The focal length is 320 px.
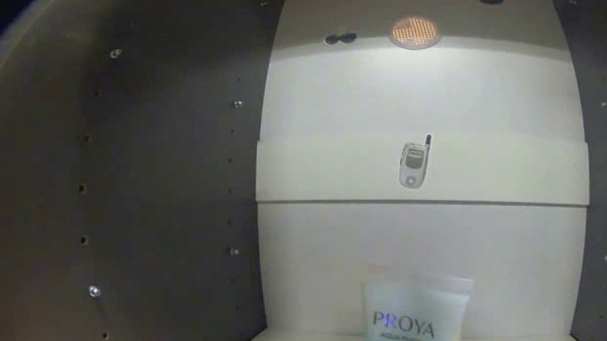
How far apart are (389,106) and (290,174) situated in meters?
0.120

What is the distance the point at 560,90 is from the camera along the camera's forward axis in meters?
0.242

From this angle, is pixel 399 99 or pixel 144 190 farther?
pixel 399 99

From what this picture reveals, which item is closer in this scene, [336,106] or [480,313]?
[480,313]

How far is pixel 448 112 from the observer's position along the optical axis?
0.276 m

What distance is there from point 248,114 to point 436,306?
281mm

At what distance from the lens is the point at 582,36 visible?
0.207 metres

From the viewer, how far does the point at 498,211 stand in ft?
0.788

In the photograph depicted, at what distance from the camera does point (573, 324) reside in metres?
0.190

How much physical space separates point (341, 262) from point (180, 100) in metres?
0.214

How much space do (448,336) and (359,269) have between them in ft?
0.623

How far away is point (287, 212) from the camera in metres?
0.309

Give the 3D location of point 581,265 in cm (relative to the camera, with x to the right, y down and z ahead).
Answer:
(25.2, 8.7, 20.2)

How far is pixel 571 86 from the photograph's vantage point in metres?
0.238

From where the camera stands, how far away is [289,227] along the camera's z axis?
30.6 centimetres

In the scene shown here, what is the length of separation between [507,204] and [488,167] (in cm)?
4.2

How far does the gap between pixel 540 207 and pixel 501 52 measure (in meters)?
0.192

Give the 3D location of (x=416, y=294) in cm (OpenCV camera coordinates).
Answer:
(3.6, 4.6, 9.2)

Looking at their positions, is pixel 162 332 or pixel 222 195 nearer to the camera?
pixel 162 332

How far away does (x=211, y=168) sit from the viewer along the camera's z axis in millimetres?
269

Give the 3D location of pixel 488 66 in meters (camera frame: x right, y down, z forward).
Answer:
(0.171, -0.134, 0.274)
